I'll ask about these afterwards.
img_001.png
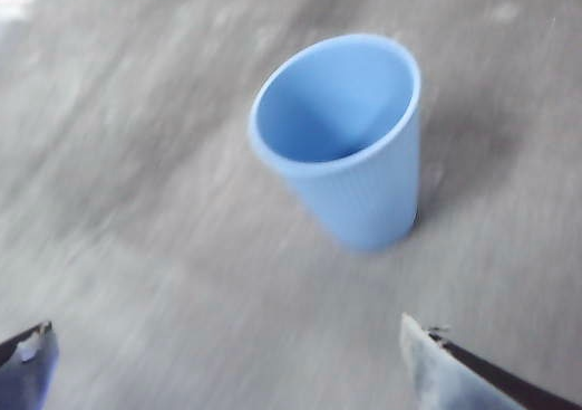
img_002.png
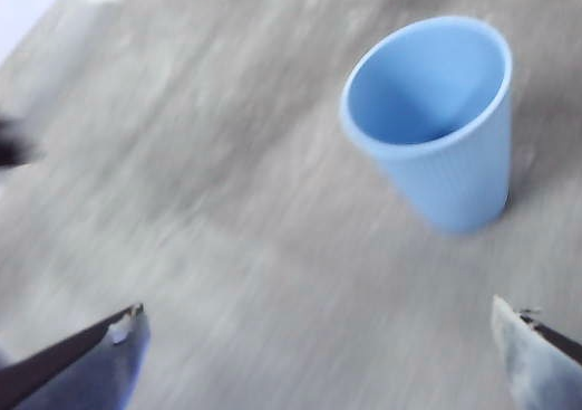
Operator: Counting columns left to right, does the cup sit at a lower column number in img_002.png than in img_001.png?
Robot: No
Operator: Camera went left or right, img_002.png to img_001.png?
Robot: Right
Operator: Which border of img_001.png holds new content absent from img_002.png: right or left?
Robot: Right
